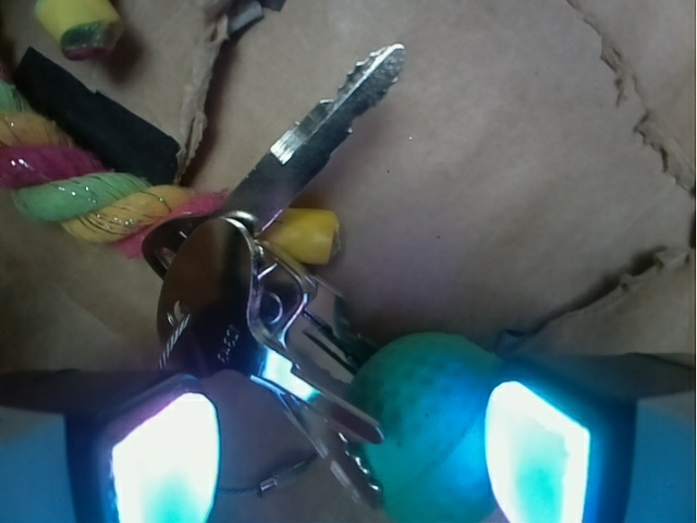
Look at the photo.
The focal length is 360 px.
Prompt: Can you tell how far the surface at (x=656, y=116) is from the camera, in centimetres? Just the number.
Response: 7.1

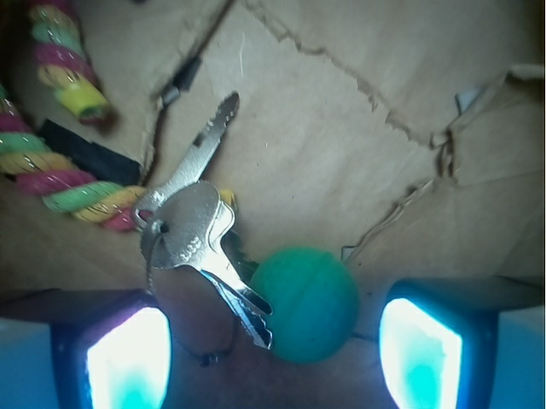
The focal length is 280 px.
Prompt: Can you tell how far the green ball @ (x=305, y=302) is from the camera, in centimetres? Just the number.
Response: 8.6

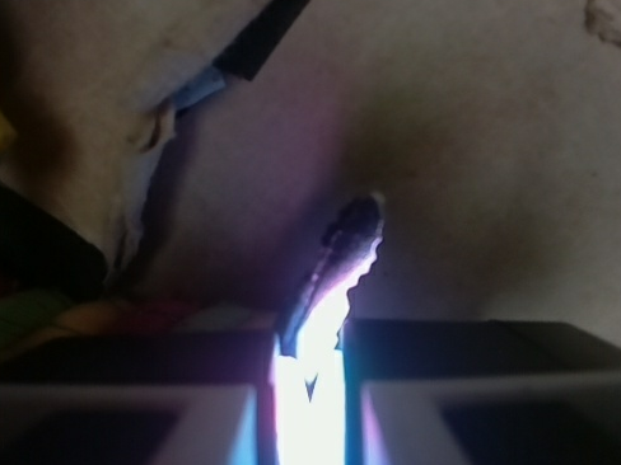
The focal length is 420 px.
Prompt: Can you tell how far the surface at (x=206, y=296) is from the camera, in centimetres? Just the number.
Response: 7.6

